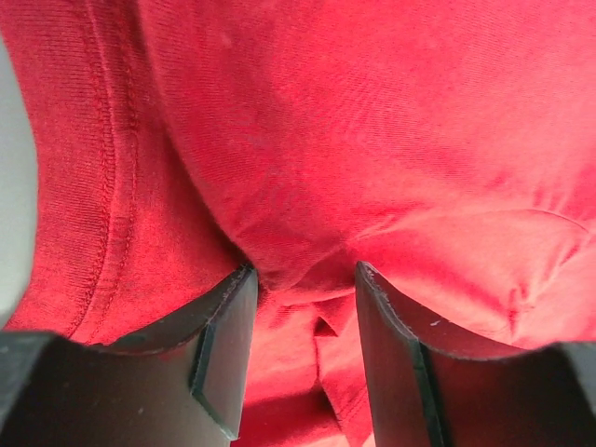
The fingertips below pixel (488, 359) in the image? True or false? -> false
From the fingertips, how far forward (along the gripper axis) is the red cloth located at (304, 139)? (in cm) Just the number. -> 2.0
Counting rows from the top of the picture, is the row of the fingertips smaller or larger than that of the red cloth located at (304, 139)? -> larger
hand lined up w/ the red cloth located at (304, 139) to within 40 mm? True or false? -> false
